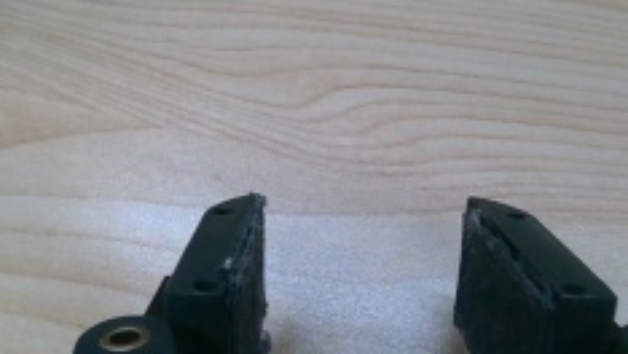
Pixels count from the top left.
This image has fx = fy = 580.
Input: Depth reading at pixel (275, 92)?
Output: 152 millimetres or so.
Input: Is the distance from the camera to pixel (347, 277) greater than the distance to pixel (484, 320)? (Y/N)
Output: Y
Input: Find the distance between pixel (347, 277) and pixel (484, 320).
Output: Best guess: 36 millimetres.
